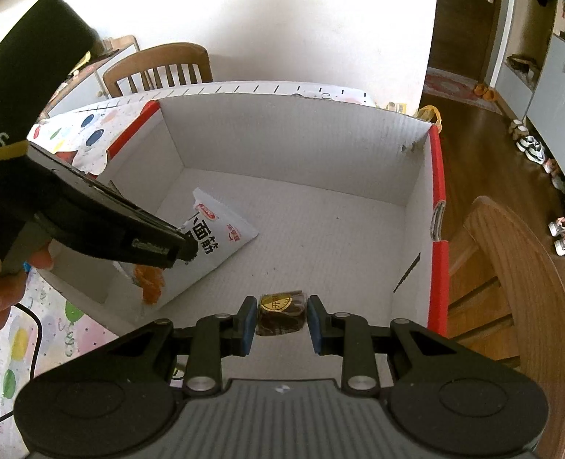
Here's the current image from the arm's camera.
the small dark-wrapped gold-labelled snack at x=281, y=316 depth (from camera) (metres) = 0.138
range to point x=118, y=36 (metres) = 0.903
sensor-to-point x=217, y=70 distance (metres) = 1.066
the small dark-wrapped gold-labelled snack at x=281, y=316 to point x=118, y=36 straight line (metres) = 1.487
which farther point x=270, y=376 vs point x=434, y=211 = point x=270, y=376
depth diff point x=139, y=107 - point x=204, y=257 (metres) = 0.236
